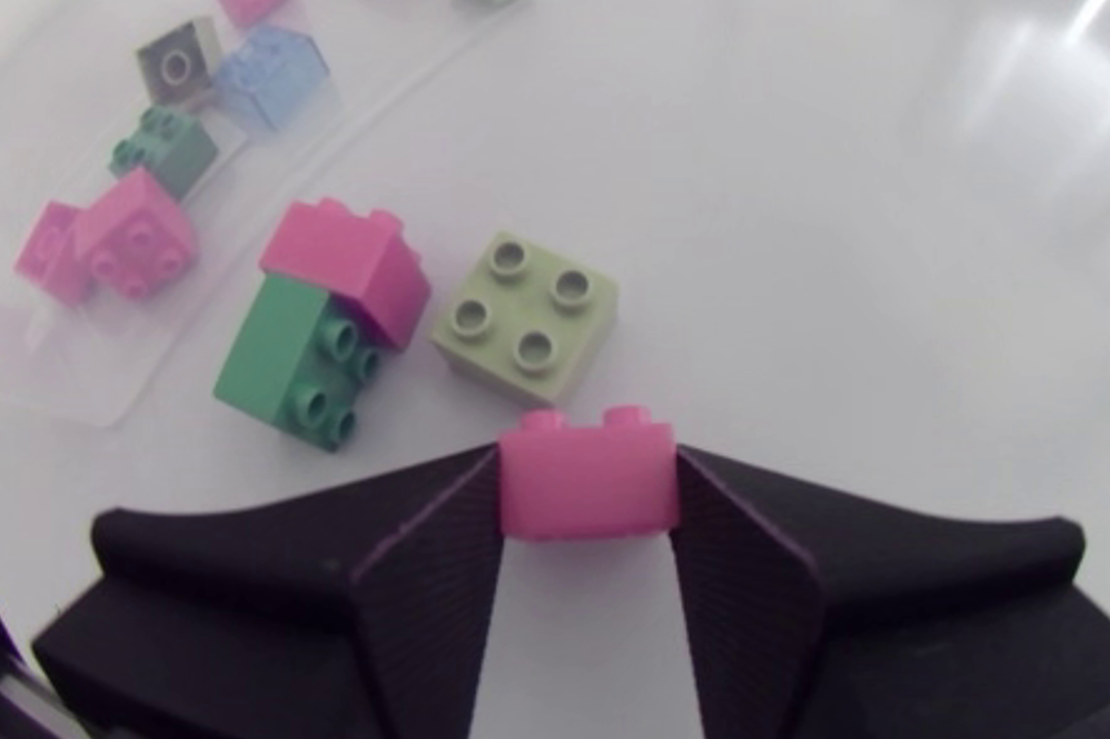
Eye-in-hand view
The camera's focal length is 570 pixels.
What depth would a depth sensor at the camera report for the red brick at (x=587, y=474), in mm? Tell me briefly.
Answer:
Roughly 95 mm from the viewpoint.
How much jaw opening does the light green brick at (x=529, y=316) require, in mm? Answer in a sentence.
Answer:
I'd put it at 33 mm.
